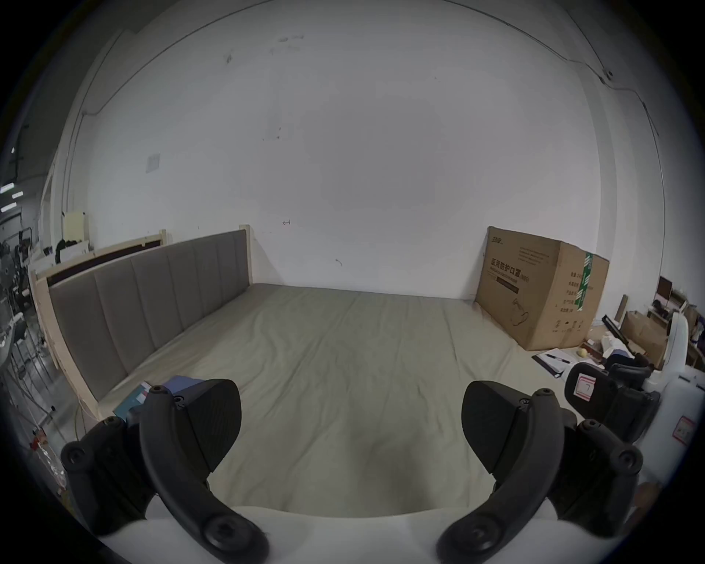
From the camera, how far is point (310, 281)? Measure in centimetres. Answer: 129.3 centimetres
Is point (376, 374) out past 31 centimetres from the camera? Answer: Yes
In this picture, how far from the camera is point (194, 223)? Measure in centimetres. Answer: 120.7 centimetres
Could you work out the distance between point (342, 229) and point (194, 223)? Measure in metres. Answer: 1.107 metres
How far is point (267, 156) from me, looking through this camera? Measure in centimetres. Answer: 106.2 centimetres
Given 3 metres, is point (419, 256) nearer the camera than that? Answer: Yes
